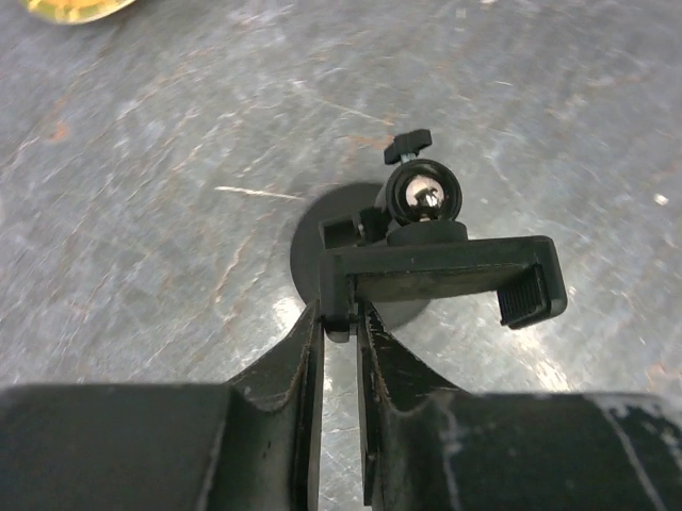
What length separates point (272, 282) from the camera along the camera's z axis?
1.060 feet

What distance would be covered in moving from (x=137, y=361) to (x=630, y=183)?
0.407m

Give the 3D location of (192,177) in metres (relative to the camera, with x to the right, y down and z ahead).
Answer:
(-0.121, -0.062, 0.324)

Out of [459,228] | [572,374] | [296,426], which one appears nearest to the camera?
[296,426]

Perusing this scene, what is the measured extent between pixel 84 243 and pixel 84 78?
0.130 meters

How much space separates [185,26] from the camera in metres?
0.325

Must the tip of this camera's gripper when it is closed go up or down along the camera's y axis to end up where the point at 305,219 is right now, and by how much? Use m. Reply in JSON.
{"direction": "up", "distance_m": 0.046}

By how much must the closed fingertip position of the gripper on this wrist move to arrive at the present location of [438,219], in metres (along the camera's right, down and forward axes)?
(0.033, -0.031, -0.007)

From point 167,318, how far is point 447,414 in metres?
0.329

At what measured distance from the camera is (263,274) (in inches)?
12.73

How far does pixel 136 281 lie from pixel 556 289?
30.3 cm

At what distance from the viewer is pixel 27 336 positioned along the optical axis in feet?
1.070

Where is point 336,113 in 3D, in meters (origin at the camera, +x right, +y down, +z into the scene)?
(-0.008, -0.111, 0.323)

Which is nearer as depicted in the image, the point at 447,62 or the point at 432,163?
the point at 432,163

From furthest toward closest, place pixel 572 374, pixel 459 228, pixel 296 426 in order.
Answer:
pixel 572 374, pixel 459 228, pixel 296 426

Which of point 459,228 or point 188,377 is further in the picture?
point 188,377

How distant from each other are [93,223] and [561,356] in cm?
37.9

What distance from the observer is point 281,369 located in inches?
3.37

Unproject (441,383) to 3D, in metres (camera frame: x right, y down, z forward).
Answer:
(0.018, 0.024, 0.079)

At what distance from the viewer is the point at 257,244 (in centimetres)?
32.3

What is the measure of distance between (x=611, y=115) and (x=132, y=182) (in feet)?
1.232

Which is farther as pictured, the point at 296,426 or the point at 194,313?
the point at 194,313

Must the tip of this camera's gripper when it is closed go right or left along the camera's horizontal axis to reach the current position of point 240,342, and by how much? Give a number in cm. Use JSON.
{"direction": "left", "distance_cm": 8.1}

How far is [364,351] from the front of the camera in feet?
0.321

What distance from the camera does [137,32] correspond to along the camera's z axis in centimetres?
32.5

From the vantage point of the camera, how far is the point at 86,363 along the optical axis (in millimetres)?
325

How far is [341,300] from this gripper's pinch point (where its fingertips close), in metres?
0.026
